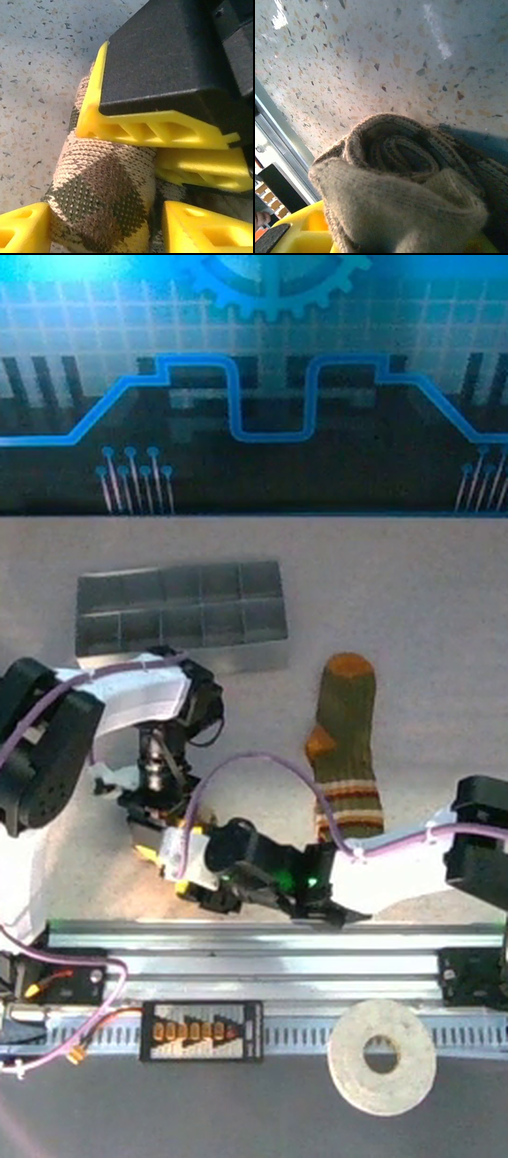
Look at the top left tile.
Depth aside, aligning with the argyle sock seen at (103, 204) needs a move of 0.002 meters left and 0.009 meters up.
